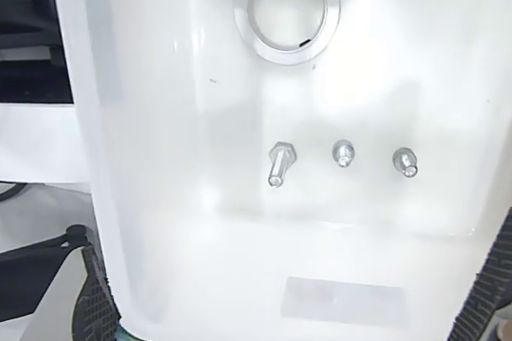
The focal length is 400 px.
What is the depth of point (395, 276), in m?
0.22
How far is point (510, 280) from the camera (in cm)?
9.2
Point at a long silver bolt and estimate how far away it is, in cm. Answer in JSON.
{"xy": [281, 155], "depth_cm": 22.8}
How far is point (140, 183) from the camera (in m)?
0.16
